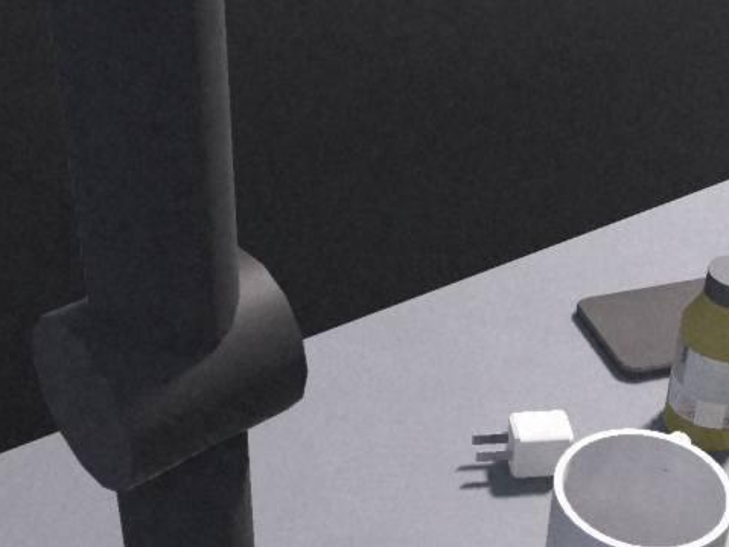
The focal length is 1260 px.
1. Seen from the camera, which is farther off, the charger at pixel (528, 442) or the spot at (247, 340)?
The charger at pixel (528, 442)
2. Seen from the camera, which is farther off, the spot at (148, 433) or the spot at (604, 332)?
The spot at (604, 332)
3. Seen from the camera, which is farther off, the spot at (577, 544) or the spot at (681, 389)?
The spot at (681, 389)
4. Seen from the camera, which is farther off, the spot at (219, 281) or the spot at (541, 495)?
The spot at (541, 495)
